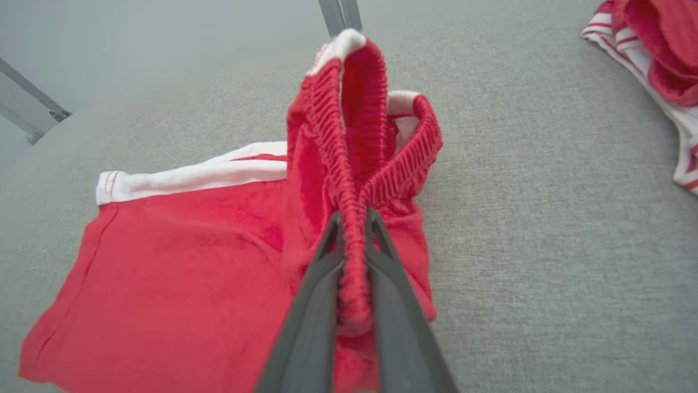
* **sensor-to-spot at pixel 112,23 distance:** 0.623 m
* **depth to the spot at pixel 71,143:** 0.365 m
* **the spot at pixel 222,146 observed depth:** 0.252 m
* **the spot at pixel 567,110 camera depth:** 0.182 m
